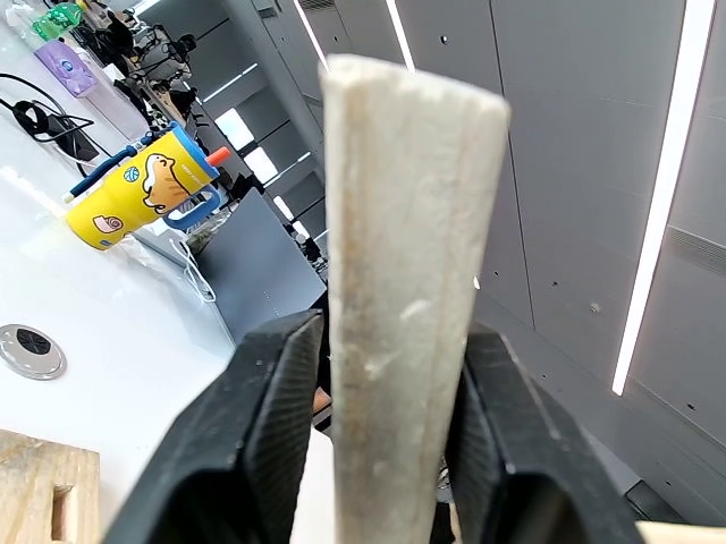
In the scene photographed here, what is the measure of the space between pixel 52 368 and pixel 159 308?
251mm

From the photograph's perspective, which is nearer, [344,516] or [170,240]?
[344,516]

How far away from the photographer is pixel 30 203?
430 millimetres

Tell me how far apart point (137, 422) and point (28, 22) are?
1.230 meters

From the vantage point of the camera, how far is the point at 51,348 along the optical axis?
0.311 metres

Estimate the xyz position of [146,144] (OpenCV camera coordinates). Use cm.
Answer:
(-32.3, -22.0, 49.8)

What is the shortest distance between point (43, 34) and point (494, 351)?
1455mm

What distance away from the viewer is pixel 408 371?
63 mm

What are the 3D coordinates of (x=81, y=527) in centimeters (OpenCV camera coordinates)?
(-18.2, 14.5, 21.2)

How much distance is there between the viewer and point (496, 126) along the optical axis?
0.054 metres

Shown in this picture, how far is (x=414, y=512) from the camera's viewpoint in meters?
0.076

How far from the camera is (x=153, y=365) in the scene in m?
0.434

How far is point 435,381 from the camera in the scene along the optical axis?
2.52 inches

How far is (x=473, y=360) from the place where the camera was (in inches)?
2.68

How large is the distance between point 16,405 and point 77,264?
0.807 ft

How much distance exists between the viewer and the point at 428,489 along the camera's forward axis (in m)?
0.073

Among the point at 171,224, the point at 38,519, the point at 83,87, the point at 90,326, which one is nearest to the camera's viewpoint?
the point at 38,519

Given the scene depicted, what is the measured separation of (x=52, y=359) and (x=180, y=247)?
45.9cm

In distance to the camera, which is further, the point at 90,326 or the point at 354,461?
the point at 90,326

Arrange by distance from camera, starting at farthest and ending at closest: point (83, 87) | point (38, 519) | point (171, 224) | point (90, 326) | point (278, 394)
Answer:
1. point (83, 87)
2. point (171, 224)
3. point (90, 326)
4. point (38, 519)
5. point (278, 394)

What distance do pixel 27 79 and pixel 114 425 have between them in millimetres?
791

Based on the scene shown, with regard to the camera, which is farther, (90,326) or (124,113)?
(124,113)

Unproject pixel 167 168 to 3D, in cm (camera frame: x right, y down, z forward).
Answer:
(-28.5, -18.0, 48.4)
